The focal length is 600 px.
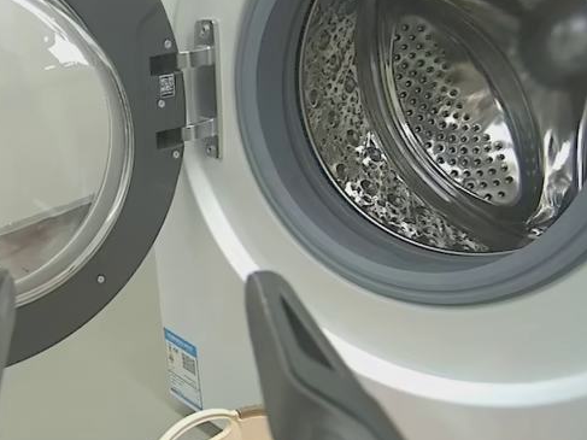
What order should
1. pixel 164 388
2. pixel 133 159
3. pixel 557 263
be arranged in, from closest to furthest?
pixel 557 263
pixel 133 159
pixel 164 388

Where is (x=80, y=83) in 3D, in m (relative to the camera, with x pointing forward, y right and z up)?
(0.499, -0.183, 0.122)

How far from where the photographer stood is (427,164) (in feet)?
1.984

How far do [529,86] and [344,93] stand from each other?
17.2 cm

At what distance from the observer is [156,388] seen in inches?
37.53

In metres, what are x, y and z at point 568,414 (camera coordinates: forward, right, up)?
(0.494, 0.193, -0.143)

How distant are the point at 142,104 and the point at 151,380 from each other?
0.557m

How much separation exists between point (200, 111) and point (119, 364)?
565 millimetres

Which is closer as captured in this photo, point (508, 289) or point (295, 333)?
point (295, 333)

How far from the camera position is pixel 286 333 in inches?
3.90

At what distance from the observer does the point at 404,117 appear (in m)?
0.614

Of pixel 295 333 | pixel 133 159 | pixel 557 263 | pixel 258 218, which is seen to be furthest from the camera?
pixel 258 218

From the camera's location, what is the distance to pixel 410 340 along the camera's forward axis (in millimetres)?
584

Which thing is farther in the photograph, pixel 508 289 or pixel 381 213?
pixel 381 213

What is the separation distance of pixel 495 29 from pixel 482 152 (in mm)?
97

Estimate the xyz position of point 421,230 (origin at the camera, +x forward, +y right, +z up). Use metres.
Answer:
(0.613, 0.110, -0.012)

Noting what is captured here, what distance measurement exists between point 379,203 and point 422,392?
0.186m

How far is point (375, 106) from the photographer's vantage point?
0.628 m

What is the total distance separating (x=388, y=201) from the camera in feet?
2.082

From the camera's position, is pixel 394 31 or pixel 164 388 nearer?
pixel 394 31

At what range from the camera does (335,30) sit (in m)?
0.615

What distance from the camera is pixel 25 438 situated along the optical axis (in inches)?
31.85

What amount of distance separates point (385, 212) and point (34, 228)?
34.2 cm
